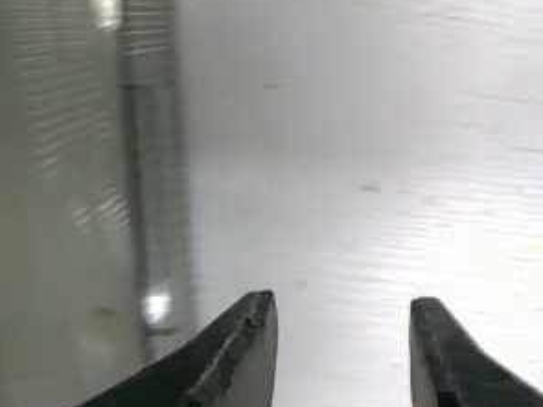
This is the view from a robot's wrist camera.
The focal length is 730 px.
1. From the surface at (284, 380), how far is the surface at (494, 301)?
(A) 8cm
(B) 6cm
(A) 8cm
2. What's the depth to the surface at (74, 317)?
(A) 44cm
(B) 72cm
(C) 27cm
(C) 27cm
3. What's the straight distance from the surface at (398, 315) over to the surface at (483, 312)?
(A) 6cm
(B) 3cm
(B) 3cm
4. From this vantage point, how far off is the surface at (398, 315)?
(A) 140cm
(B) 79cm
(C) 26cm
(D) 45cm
(C) 26cm
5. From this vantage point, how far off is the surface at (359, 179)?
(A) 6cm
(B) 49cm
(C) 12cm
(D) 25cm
(D) 25cm
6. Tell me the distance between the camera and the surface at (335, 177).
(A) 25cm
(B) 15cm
(A) 25cm
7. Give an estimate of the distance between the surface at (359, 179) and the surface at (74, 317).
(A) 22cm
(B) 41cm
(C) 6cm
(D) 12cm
(D) 12cm
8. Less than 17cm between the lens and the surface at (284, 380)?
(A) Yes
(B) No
(B) No
